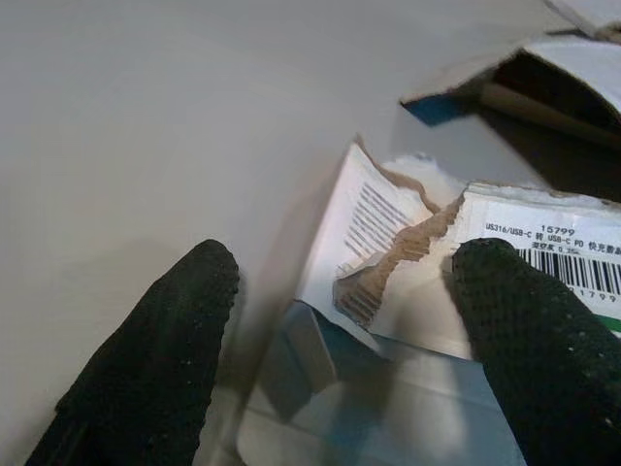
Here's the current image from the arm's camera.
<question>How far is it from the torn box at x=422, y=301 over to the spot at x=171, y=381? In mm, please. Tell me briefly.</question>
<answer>Going straight from the torn box at x=422, y=301 to the spot at x=171, y=381 covers 65 millimeters.</answer>
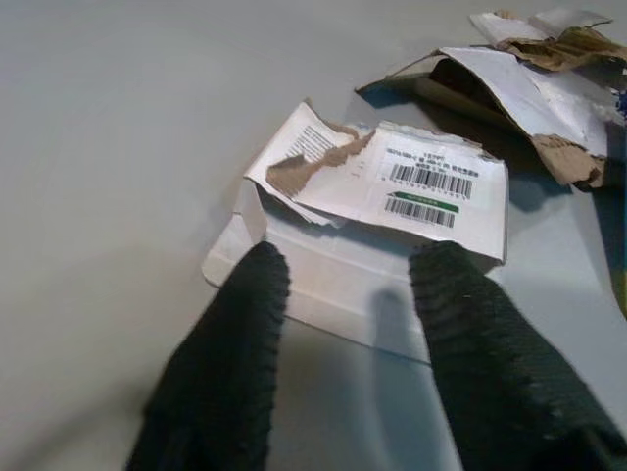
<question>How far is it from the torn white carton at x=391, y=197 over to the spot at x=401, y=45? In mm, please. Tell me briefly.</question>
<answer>Going straight from the torn white carton at x=391, y=197 to the spot at x=401, y=45 covers 190 millimeters.</answer>
